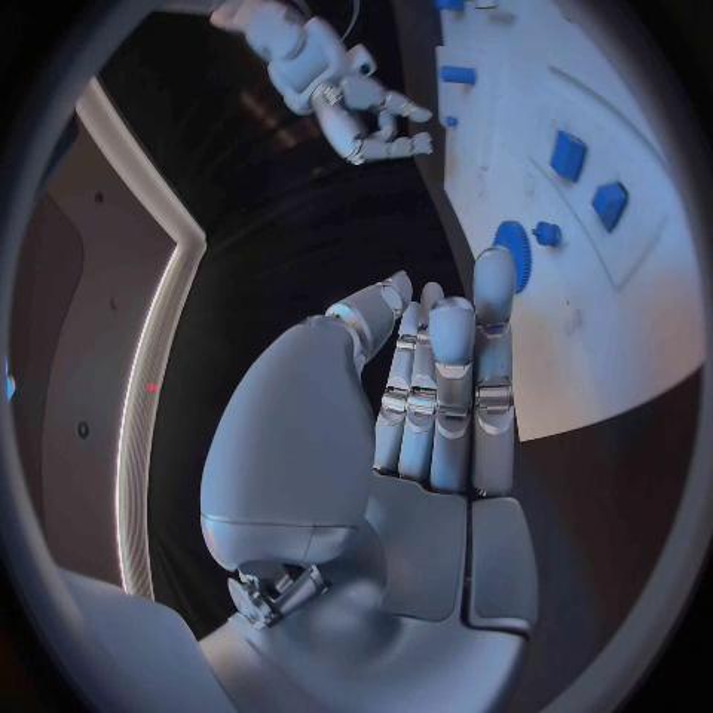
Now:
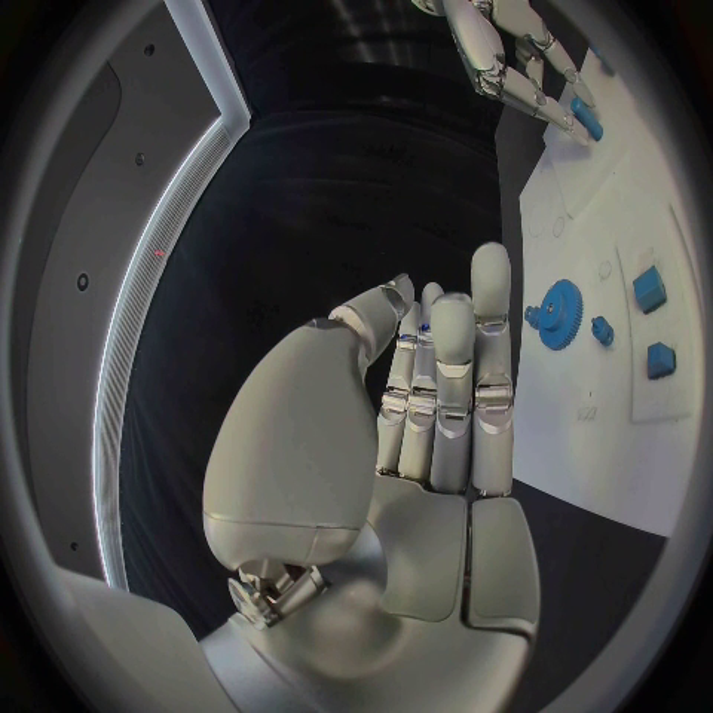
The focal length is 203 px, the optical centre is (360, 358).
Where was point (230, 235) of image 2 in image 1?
[212, 349]
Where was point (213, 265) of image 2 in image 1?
[202, 382]
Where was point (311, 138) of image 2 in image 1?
[261, 234]
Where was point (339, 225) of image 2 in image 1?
[306, 300]
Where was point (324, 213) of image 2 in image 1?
[290, 295]
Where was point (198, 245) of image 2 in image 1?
[185, 369]
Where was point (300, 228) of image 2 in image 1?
[272, 318]
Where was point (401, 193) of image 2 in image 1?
[352, 245]
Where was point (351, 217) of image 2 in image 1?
[314, 288]
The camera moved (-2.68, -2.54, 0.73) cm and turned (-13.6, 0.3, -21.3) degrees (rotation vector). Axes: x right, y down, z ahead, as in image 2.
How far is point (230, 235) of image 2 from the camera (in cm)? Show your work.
In image 1: (212, 349)
Lens distortion: too large to triangulate
Depth by eye ≈ 78.0 cm
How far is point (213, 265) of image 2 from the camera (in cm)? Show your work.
In image 1: (202, 382)
Lens distortion: too large to triangulate
Depth by eye ≈ 76.3 cm
